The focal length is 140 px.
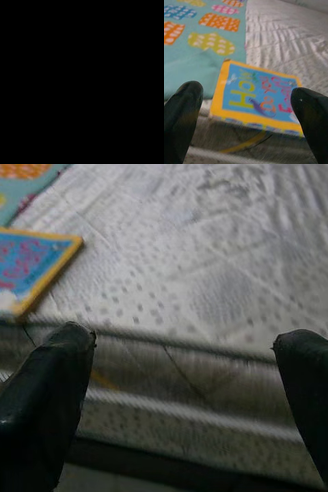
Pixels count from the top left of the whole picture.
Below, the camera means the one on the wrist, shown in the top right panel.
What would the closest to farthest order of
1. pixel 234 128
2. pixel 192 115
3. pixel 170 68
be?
pixel 192 115
pixel 234 128
pixel 170 68

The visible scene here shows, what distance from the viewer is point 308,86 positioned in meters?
0.329

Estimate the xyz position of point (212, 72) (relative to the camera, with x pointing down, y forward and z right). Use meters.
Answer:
(-0.017, 0.264, -0.064)

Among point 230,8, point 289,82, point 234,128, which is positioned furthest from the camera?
point 230,8

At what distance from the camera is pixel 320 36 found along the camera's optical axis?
67.2cm

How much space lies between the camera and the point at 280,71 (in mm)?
348

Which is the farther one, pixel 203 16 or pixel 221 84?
pixel 203 16

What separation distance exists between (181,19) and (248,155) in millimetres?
437

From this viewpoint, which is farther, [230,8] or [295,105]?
[230,8]

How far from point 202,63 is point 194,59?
0.019 m

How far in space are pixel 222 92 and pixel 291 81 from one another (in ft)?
0.549

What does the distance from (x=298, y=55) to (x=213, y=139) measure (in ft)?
1.192

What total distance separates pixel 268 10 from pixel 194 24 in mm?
542

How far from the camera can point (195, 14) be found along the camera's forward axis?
19.34 inches

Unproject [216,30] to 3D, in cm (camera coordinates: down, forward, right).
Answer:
(-16.0, 43.1, -9.1)

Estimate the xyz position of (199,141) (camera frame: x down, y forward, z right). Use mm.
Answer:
(94, 213, -73)

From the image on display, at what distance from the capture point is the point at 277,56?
404 millimetres

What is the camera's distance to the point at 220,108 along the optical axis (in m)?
0.201

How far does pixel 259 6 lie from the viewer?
842mm

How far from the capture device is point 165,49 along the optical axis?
29.2 centimetres

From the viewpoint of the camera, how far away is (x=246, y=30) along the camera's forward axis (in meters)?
0.494

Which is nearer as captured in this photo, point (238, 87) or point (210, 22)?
point (238, 87)

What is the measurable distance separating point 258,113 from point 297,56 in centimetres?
28.8
